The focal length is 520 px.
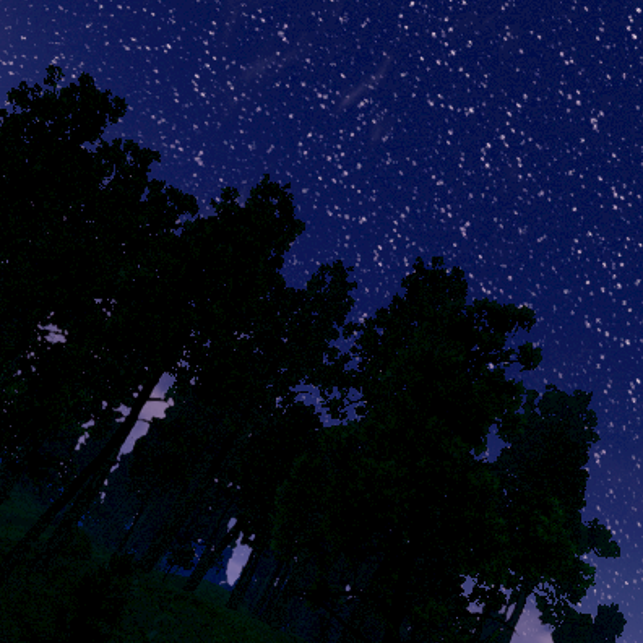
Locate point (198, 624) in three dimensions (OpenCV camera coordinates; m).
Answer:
(-7.55, 18.50, 28.76)

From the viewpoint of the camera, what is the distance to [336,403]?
48.4m

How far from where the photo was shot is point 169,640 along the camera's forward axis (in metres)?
26.2

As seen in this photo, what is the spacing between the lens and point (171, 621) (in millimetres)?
27560

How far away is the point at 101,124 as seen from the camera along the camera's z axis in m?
35.0

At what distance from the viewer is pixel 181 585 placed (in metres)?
68.0

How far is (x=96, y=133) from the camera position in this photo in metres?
36.7

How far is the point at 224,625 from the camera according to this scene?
3071 centimetres

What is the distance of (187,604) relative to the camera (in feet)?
99.4

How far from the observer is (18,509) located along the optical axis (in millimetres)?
70097

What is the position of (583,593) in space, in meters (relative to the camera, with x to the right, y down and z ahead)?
(36.10, 38.23, 72.72)

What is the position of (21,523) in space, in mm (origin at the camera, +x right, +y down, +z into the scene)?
(-36638, 24430, 56367)
